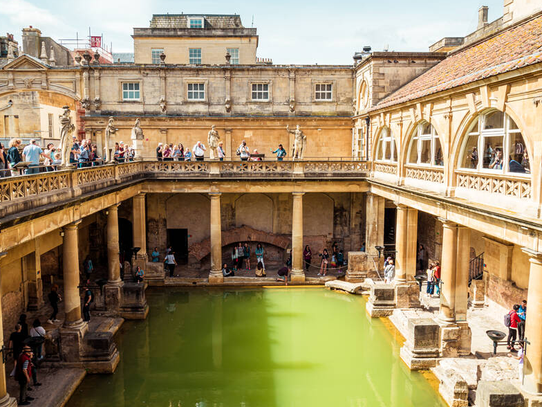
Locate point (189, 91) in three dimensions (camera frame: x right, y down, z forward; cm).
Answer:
(-528, -723, 2860)

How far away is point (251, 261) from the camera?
93.1 ft

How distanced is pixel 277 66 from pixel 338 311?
1611 centimetres

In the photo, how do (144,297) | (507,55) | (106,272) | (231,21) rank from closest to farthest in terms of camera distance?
(507,55) < (144,297) < (106,272) < (231,21)

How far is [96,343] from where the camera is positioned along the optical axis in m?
14.5

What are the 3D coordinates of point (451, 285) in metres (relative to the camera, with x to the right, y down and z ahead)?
(6.21, 2.81, 15.62)

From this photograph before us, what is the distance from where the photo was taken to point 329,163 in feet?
77.9

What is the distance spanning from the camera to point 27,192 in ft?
37.0

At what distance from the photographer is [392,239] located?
29.3 meters

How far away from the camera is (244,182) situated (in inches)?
933

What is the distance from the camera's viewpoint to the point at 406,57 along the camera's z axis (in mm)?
24318

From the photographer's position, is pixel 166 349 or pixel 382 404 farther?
pixel 166 349

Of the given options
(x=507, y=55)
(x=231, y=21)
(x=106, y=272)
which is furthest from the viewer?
(x=231, y=21)

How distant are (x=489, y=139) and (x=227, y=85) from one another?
15.8m

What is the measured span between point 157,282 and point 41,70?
15.7m

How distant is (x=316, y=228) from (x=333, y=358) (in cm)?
1372

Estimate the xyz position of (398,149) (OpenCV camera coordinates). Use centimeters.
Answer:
(564, -241, 1994)

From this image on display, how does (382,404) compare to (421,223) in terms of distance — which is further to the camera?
(421,223)

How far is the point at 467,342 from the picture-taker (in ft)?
51.2

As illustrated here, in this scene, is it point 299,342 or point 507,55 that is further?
point 299,342

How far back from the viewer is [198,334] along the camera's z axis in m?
17.8

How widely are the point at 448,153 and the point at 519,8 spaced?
7942mm

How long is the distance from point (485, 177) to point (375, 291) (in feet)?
27.1
